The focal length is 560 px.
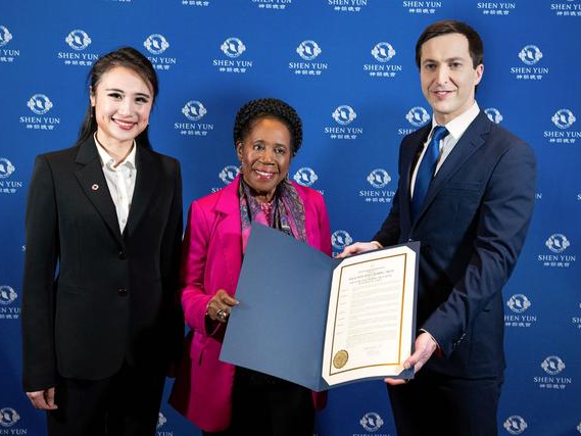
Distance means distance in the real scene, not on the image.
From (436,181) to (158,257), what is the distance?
1049 mm

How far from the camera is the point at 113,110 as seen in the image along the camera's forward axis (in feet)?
6.70

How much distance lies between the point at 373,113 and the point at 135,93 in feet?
4.86

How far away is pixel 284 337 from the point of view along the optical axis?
1.79 meters

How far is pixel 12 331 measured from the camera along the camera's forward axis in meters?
3.21

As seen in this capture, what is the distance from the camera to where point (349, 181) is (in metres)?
3.16

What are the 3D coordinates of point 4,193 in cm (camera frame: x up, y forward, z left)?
(14, 316, 159)

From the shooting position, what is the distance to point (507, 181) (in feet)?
5.90

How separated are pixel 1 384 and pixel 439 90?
9.40 feet

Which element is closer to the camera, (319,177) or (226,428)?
(226,428)

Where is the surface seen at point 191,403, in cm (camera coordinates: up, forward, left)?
(-69, 209, 37)

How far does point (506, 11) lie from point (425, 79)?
137cm

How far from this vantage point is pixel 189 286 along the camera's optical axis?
2130mm

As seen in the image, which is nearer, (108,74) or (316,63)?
(108,74)

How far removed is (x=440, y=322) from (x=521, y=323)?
5.77ft

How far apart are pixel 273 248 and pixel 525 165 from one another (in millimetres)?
870

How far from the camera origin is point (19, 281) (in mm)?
3194

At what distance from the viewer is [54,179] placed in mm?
1930

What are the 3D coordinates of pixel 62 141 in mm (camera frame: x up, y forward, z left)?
(425, 3138, 1264)

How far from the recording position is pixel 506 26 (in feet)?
10.1
